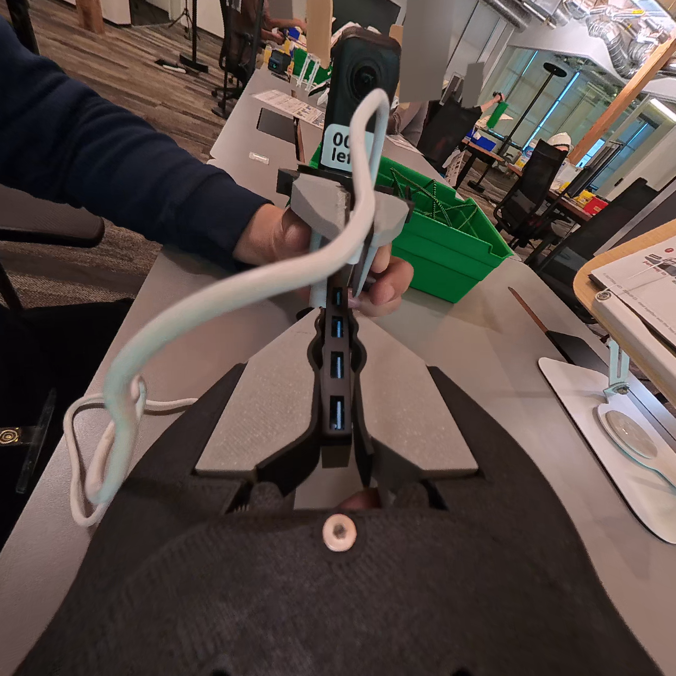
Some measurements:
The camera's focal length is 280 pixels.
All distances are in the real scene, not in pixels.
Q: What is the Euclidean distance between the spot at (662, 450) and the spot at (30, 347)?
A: ~722 mm.
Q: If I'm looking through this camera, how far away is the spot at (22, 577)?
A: ~124 mm.
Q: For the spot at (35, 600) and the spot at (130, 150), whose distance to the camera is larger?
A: The spot at (130, 150).
